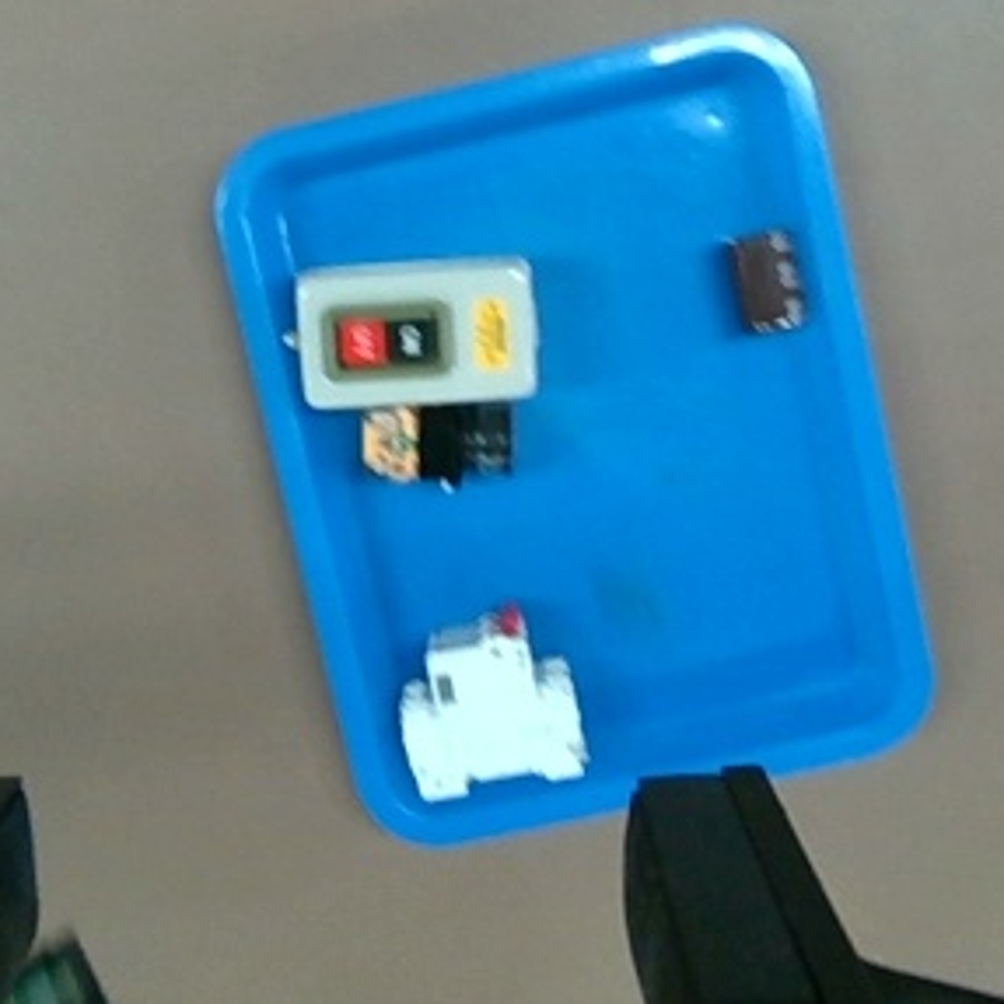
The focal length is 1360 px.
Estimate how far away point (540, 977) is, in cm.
65.5
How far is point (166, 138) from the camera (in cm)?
61.9
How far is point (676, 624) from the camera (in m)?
0.63
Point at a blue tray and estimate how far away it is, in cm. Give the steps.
Location: (690, 529)
Opposite edges: (288, 510), (870, 371)
Size in the image = sqrt((870 - 288)**2 + (510 - 371)**2) = 598 px
Actual size ~ 26.2 cm
Depth = focal length * actual size / size in the image = 1360 * 26.2 / 598 = 59.6 cm
